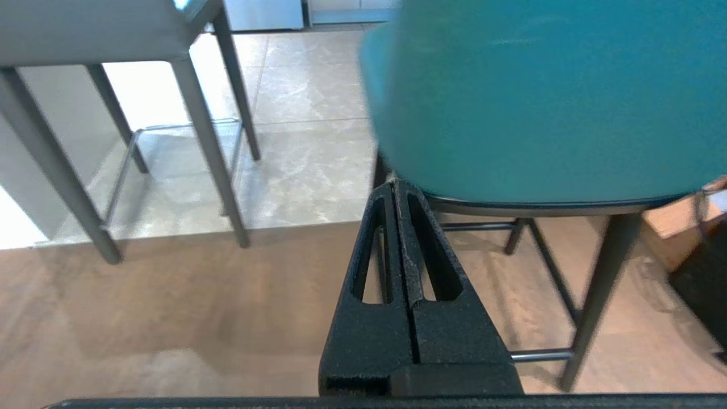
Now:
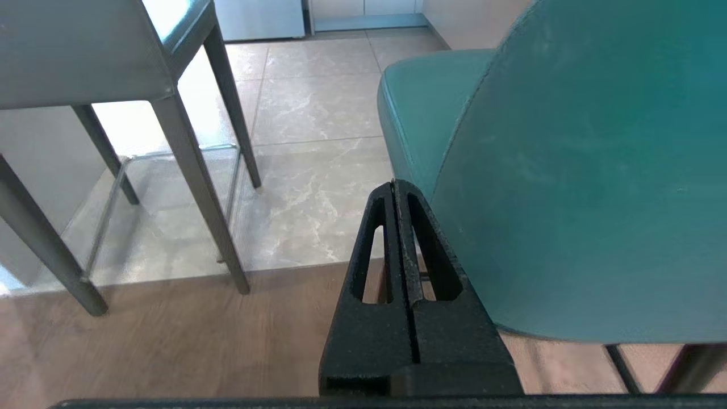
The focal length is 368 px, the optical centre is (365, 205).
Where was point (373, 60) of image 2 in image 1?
hidden
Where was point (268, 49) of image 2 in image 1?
[269, 39]
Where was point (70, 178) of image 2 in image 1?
[85, 147]
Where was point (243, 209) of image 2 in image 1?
[244, 178]
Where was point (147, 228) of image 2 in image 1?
[155, 193]
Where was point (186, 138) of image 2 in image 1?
[198, 101]
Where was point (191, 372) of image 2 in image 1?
[197, 310]
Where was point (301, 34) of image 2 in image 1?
[300, 26]
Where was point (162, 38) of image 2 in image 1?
[179, 7]
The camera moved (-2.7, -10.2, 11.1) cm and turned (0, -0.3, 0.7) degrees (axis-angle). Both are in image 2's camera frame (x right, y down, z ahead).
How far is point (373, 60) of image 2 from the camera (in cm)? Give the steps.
Same point in image 1: hidden, so can't triangulate
Depth by eye ~ 200.4 cm
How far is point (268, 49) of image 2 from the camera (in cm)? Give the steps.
Same point in image 1: (269, 39)
Lens distortion: small
With the camera's turn undone = (269, 39) rotated by (0, 0.3, -0.7) degrees = (269, 40)
Shift in y = 40 - 49 = -9 px, too small to triangulate
Depth by eye ~ 213.1 cm
